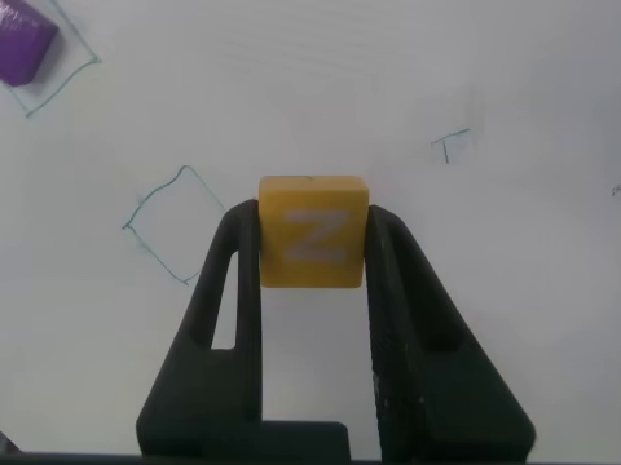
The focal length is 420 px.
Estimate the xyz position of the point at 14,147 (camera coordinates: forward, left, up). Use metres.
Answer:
(0.189, 0.141, 0.041)

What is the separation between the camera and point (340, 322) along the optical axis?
0.819 feet

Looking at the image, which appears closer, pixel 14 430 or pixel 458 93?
pixel 458 93

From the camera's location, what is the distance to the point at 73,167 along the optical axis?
0.643 ft

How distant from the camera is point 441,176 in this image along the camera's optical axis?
0.215 metres

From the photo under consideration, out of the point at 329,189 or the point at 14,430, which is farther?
the point at 14,430

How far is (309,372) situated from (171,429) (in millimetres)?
208

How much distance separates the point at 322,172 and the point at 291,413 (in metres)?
0.169

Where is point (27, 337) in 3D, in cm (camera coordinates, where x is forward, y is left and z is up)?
(23.7, 16.9, -6.3)

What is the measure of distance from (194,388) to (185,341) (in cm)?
1.2

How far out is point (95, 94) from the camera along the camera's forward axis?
0.183 m

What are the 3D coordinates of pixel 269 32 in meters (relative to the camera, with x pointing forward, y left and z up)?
(0.179, 0.018, 0.085)

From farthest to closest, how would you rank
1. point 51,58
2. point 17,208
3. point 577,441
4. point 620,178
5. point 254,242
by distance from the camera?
point 577,441, point 620,178, point 17,208, point 51,58, point 254,242

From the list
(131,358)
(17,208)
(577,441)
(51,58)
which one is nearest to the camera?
(51,58)

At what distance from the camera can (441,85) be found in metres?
0.196

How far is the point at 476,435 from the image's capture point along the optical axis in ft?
0.223

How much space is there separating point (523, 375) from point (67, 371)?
0.290 m

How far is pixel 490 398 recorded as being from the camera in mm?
74

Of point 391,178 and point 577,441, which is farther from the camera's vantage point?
point 577,441

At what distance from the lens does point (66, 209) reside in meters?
0.205

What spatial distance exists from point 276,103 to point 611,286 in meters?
0.218

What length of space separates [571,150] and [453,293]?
0.094m

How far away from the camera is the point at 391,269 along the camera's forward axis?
99 millimetres
